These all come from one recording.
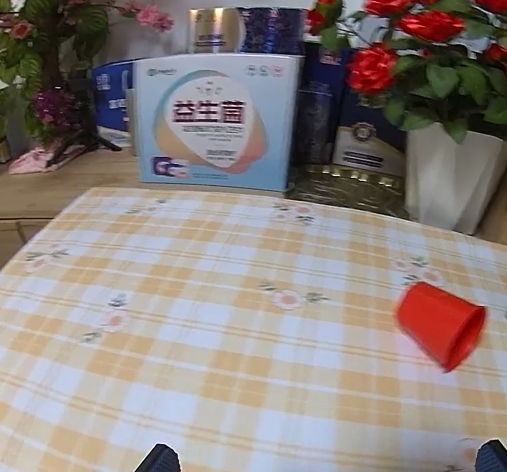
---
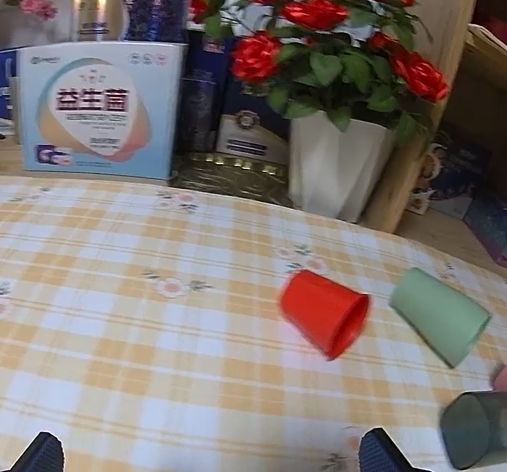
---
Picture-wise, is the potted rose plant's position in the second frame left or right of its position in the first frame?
Left
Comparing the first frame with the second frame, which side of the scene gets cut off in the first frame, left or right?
Right
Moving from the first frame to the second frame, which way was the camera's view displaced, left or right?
Right
